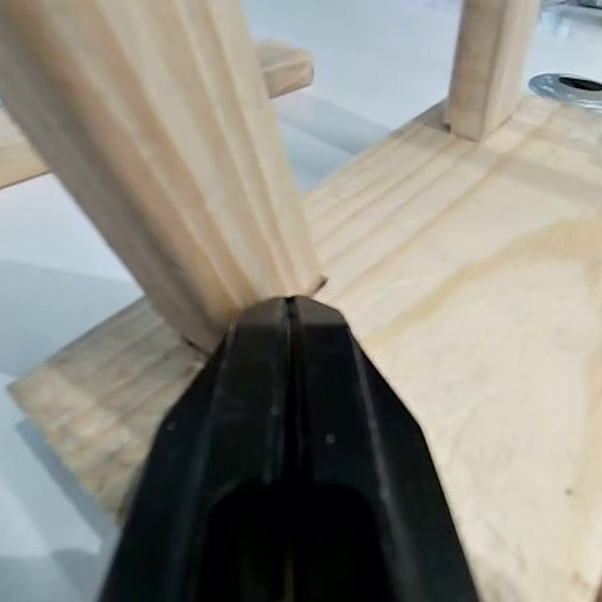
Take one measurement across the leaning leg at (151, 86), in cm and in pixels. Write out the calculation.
Real size ≈ 4.5 cm
Opposite edges: (47, 162), (244, 20)
Size in pixels = √((244 − 47)² + (162 − 20)²) = 243 px
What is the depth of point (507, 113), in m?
0.190
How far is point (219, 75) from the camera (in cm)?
7.5
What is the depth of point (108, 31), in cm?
6.3
